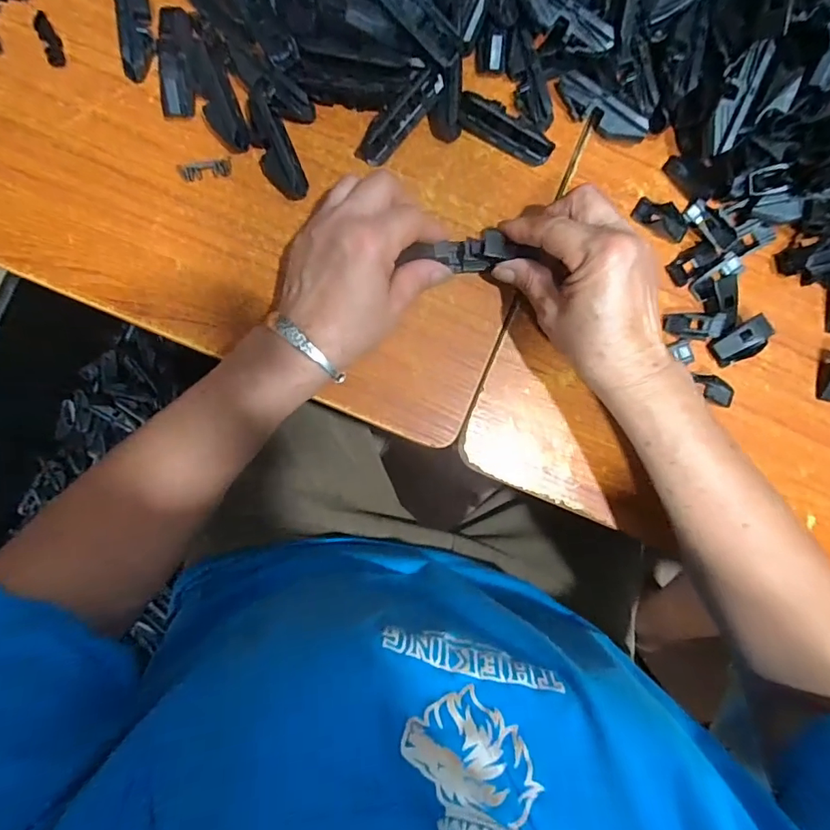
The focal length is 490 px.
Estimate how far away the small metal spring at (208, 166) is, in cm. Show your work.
Opposite edges: (178, 174), (232, 166)
Physical size ~ 3.7 cm
Size in the image = sqrt((232 - 178)**2 + (174 - 166)**2) = 55 px
Distance from the camera = focal length * physical size / size in the image = 490 * 3.7 / 55 = 33.0 cm
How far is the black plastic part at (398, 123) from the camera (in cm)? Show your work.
Opposite edges: (438, 72), (362, 160)
Physical size ~ 8.2 cm
Size in the image = sqrt((438 - 362)**2 + (160 - 72)**2) = 116 px
Distance from the camera = focal length * physical size / size in the image = 490 * 8.2 / 116 = 34.6 cm
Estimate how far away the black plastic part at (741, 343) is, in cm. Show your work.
Opposite edges: (714, 359), (770, 324)
Physical size ~ 4.9 cm
Size in the image = sqrt((770 - 714)**2 + (359 - 324)**2) = 66 px
Distance from the camera = focal length * physical size / size in the image = 490 * 4.9 / 66 = 36.4 cm
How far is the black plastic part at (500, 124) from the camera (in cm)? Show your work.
Opposite edges: (459, 104), (551, 154)
Physical size ~ 7.5 cm
Size in the image = sqrt((551 - 459)**2 + (154 - 104)**2) = 105 px
Distance from the camera = focal length * physical size / size in the image = 490 * 7.5 / 105 = 35.0 cm
